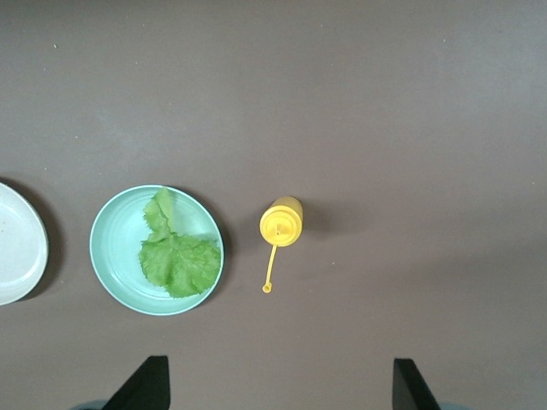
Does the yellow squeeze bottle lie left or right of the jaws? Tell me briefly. From what I can see, left.
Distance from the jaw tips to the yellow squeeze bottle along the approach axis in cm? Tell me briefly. Around 27.0 centimeters forward.
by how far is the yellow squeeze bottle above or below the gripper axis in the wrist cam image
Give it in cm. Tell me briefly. You need 3.7 centimeters up.
